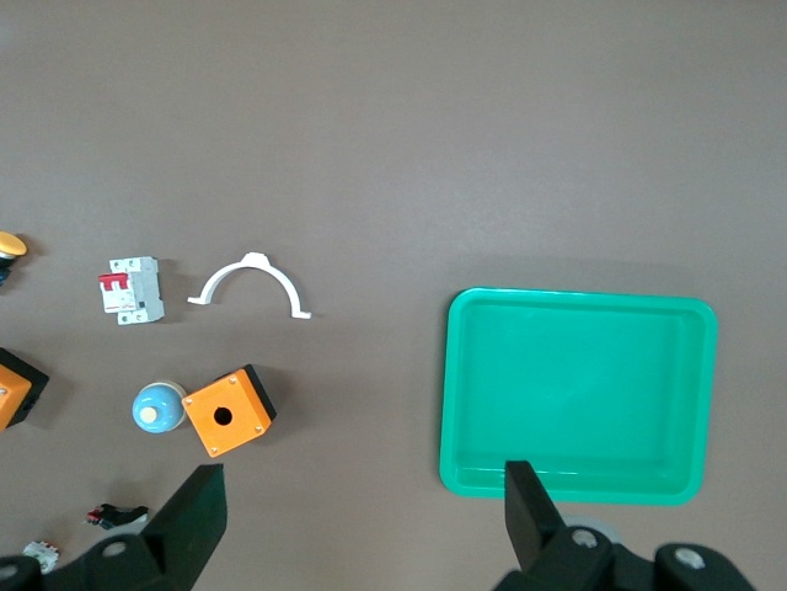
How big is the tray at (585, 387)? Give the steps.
True span ≈ 33.3 cm
Opposite edges: (445, 390), (710, 403)
Apparent span = √((710 - 445)² + (403 - 390)²) = 265 px
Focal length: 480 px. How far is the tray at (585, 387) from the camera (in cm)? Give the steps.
Distance from the camera = focal length · true span / apparent span = 480 · 33.3 / 265 = 60.3 cm
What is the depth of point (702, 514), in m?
0.625
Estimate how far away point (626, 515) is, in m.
0.625
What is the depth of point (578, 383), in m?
0.610
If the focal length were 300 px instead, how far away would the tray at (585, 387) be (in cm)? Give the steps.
Distance from the camera = focal length · true span / apparent span = 300 · 33.3 / 265 = 37.7 cm
